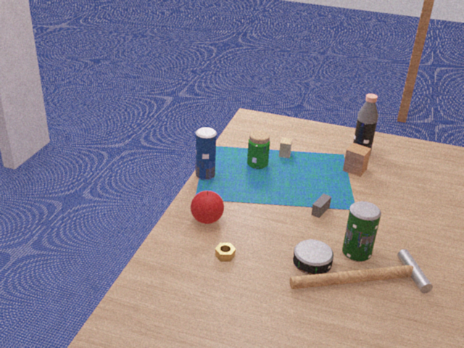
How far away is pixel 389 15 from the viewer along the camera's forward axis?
542.6 cm

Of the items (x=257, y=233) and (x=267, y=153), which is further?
(x=267, y=153)

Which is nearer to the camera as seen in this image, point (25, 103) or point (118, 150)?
point (25, 103)

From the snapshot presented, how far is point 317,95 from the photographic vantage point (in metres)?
3.70

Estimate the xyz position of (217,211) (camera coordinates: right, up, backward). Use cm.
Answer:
(-3.3, -8.6, -126.8)

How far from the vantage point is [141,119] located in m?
3.29

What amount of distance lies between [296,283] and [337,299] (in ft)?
0.29

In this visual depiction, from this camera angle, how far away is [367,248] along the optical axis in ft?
3.90

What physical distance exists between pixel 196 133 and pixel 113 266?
99.5 centimetres

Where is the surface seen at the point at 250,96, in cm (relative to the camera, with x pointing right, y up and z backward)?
(12.3, 51.7, -364.5)

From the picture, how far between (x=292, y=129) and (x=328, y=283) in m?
0.71

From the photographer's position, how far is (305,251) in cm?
117.9

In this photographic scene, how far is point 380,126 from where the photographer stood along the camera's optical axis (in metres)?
3.35

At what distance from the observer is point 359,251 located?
3.908ft

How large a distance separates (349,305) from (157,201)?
160.2cm

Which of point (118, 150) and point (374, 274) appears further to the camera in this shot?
point (118, 150)

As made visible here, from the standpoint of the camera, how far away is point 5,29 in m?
2.49
